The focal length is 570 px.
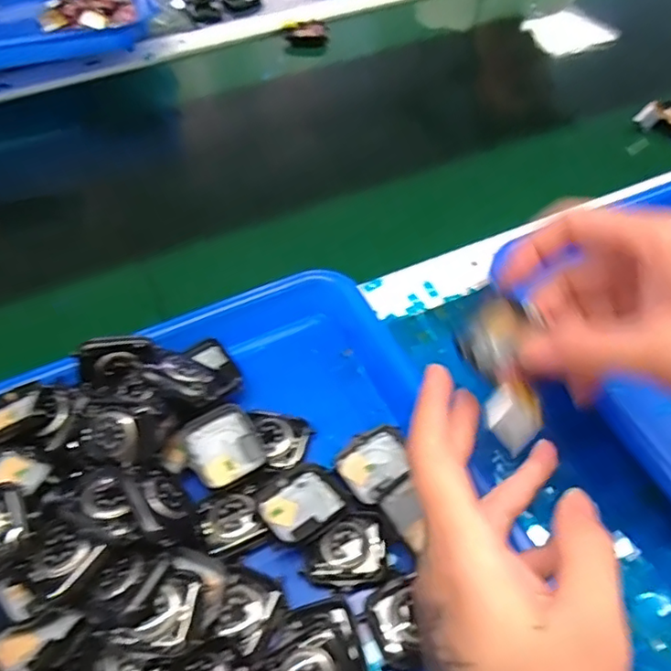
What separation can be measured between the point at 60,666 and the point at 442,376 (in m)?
0.22

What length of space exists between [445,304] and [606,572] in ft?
0.75

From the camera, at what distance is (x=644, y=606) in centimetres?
28.7

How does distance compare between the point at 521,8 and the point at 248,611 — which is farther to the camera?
the point at 521,8

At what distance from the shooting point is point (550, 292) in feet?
0.93

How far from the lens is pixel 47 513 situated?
279 mm

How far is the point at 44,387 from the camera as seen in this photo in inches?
12.56

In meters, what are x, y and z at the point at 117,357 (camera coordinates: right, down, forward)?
(-0.128, 0.013, 0.336)

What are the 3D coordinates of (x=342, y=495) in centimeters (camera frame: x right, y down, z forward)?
(0.4, 8.6, 30.7)

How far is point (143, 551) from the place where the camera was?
26.9 centimetres

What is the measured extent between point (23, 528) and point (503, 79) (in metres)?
1.33

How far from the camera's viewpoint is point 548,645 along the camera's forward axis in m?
0.18

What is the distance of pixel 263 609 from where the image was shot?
278 millimetres

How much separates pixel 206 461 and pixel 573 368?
19.5cm

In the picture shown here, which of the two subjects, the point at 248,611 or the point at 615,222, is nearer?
the point at 615,222

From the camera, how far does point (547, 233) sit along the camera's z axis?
0.27m

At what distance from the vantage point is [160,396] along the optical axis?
316mm

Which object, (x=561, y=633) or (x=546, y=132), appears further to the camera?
(x=546, y=132)

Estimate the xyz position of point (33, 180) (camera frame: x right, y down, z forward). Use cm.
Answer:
(-53.1, -27.2, 100.6)

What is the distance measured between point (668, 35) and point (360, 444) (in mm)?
1985

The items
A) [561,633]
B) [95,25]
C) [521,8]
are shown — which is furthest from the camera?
[521,8]

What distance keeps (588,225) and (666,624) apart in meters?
0.20

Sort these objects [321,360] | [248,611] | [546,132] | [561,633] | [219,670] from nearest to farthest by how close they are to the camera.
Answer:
1. [561,633]
2. [219,670]
3. [248,611]
4. [321,360]
5. [546,132]
